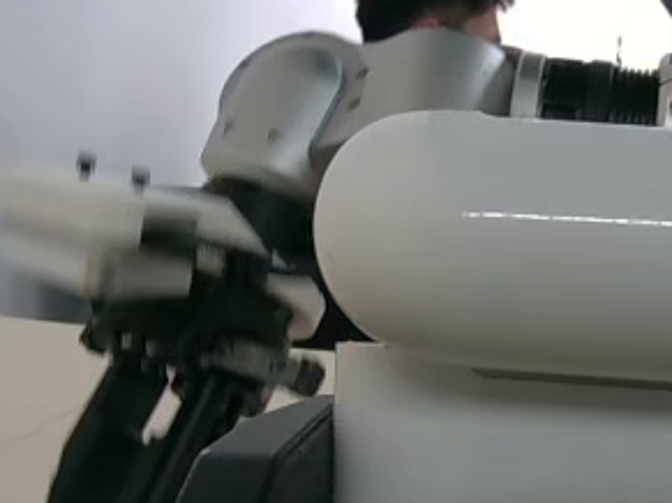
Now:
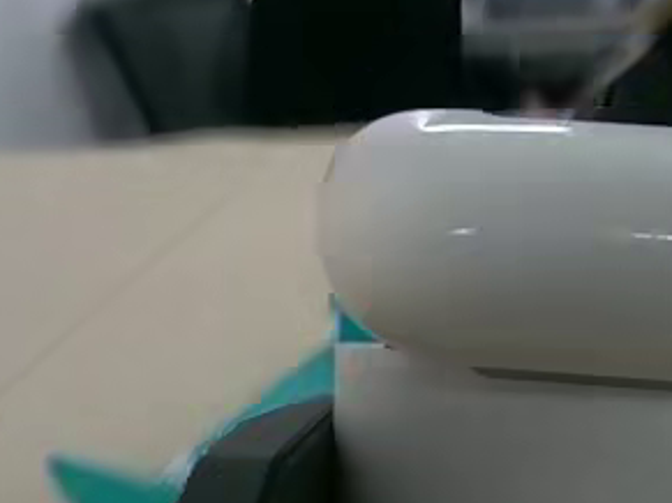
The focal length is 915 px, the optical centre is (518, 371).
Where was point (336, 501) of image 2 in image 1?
on the gripper
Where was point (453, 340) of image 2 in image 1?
moved
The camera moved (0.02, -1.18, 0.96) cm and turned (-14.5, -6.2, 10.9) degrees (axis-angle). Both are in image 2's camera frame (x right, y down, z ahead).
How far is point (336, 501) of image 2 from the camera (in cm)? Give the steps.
Same point in image 1: it moves with the camera, so can't triangulate
Depth by eye ≈ 9.0 cm
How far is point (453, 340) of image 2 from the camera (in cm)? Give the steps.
Same point in image 1: it moved, so can't triangulate
Depth by eye ≈ 7.9 cm
